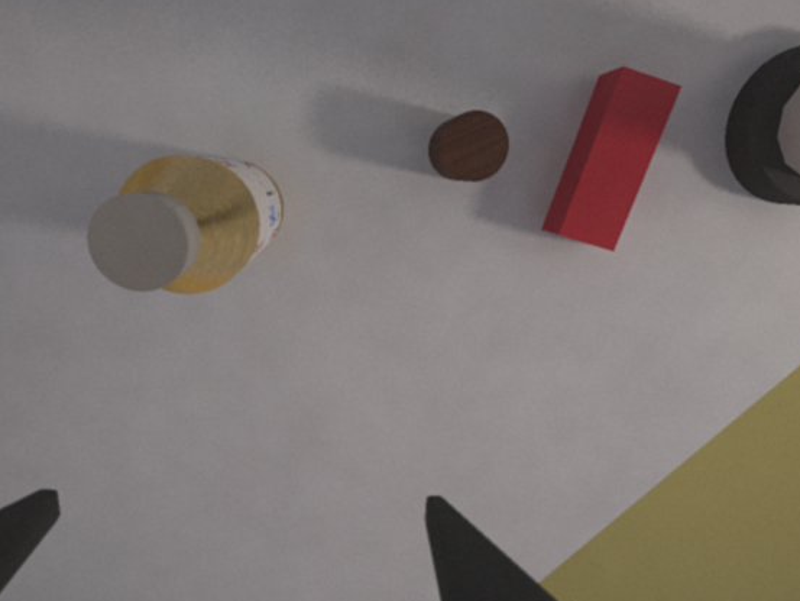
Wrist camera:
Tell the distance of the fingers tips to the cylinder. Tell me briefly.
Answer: About 20.5 cm from the cylinder.
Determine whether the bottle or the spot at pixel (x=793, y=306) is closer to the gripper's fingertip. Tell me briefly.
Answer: That would be the bottle.
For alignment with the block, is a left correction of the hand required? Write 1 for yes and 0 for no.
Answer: 0
